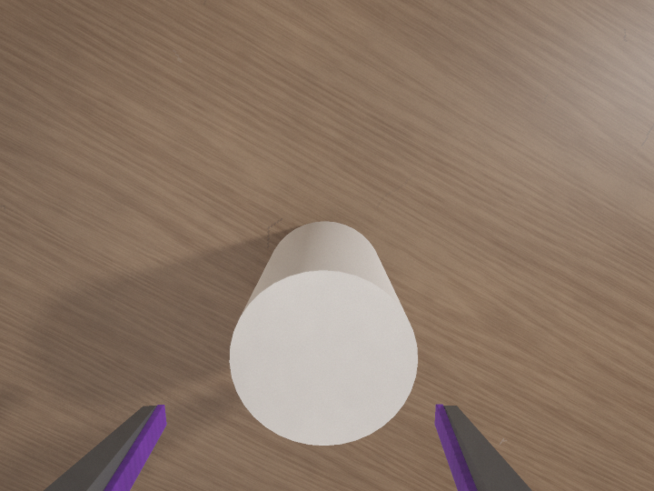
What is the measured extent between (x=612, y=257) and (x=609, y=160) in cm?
4.1

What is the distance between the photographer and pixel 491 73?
0.181 m

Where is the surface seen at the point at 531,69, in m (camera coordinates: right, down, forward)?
(0.079, -0.068, 0.181)

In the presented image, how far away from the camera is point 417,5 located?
6.93 inches

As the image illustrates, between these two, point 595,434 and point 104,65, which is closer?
point 104,65

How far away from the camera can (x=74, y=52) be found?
0.179 metres

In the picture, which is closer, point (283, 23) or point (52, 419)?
point (283, 23)

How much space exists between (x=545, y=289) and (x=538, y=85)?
83 millimetres

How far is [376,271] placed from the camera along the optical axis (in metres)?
0.135

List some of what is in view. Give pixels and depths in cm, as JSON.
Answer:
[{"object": "cylinder", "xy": [323, 340], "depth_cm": 11.9}]

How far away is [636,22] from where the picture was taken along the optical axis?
177 millimetres

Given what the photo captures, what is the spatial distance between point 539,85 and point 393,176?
66mm

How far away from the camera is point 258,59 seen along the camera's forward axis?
18.0 centimetres

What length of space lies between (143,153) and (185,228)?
34mm

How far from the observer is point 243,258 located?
0.196 metres

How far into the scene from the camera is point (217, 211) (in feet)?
0.629

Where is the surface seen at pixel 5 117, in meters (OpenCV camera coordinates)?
(-0.126, -0.050, 0.184)
